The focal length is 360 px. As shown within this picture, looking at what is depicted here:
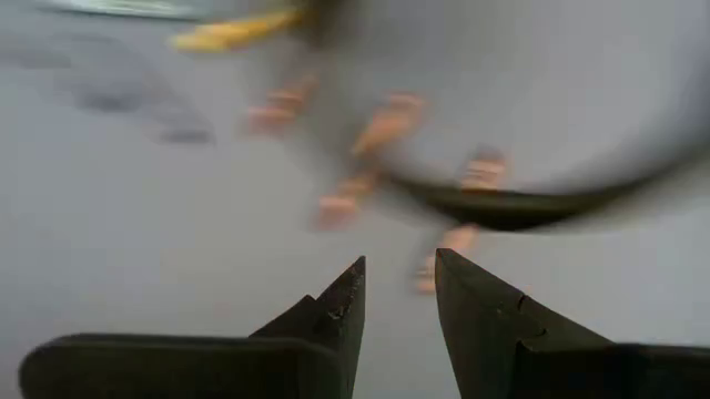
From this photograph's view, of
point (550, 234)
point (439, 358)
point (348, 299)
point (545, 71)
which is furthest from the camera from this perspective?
point (545, 71)

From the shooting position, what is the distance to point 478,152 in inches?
8.20

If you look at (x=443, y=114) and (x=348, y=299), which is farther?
(x=443, y=114)

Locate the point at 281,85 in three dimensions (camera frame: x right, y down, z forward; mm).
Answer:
(-45, -69, 210)

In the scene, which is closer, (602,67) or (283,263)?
(283,263)

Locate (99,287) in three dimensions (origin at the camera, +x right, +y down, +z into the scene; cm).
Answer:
(-12.9, 4.2, 17.7)

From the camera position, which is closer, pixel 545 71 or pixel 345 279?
pixel 345 279

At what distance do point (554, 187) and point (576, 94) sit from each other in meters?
0.07

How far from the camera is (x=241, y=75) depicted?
0.21m

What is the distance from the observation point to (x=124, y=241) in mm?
183

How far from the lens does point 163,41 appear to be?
211 mm

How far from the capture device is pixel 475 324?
7.5 centimetres

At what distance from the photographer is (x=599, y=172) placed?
21.1 cm

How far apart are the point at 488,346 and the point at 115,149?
8.21 inches

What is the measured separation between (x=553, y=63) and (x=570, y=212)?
9.7 centimetres

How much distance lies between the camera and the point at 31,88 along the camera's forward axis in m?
0.20

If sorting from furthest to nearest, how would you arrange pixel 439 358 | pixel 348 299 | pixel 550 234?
pixel 550 234 → pixel 439 358 → pixel 348 299

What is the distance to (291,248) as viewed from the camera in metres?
0.19

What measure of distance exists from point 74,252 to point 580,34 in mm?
325

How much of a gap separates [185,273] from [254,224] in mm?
42

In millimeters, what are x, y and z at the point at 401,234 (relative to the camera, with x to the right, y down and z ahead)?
(23, 17, 194)

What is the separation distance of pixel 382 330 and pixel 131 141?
0.17 meters

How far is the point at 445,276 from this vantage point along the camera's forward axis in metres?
0.09
